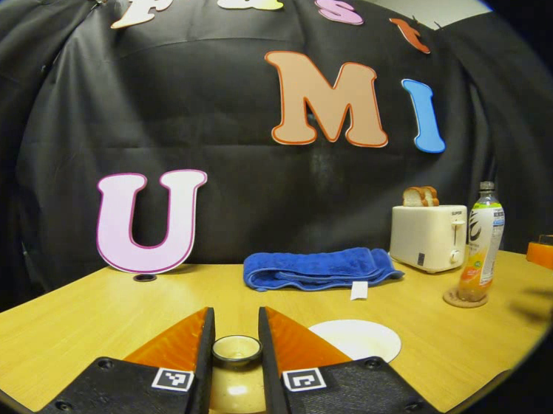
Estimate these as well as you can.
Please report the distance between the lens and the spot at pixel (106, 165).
0.503 m
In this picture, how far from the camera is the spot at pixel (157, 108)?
0.528 m
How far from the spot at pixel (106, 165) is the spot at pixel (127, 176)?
0.074 m
